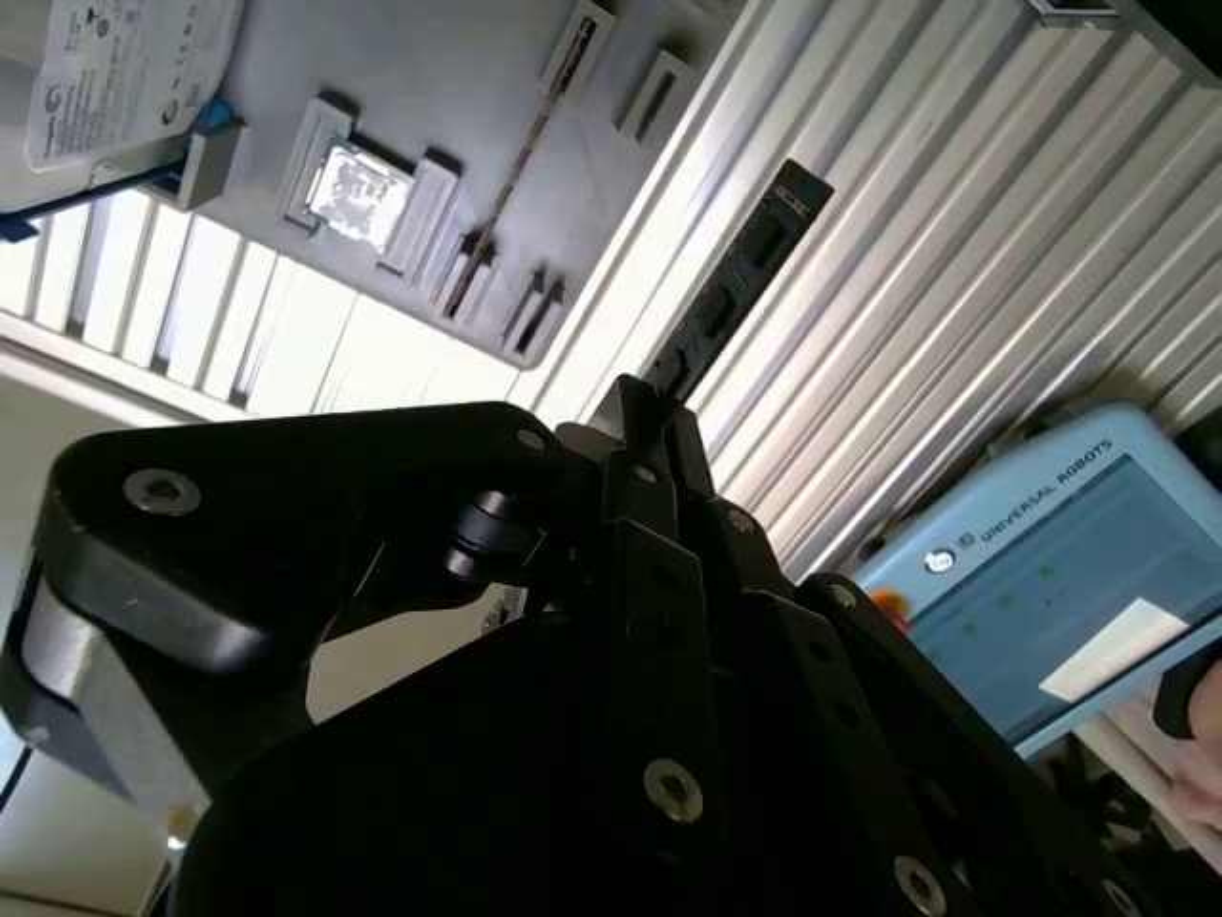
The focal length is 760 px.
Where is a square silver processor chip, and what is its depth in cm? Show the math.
Position in the image: (358, 195)
Edges: (318, 174), (400, 215)
Size in the image = √((400 − 318)² + (215 − 174)²) = 92 px
Real size ≈ 3.7 cm
Depth = focal length × real size ÷ size in the image = 760 × 3.7 ÷ 92 = 30.6 cm
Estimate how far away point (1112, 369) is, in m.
0.401
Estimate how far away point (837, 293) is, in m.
0.372
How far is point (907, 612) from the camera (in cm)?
43.4
